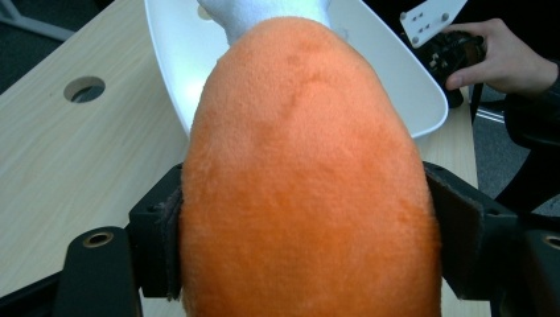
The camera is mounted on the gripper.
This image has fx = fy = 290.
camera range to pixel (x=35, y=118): 34 cm
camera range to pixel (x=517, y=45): 33 cm
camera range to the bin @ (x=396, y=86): 25 cm
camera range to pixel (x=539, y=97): 34 cm
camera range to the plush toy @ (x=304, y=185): 6 cm
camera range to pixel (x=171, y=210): 7 cm
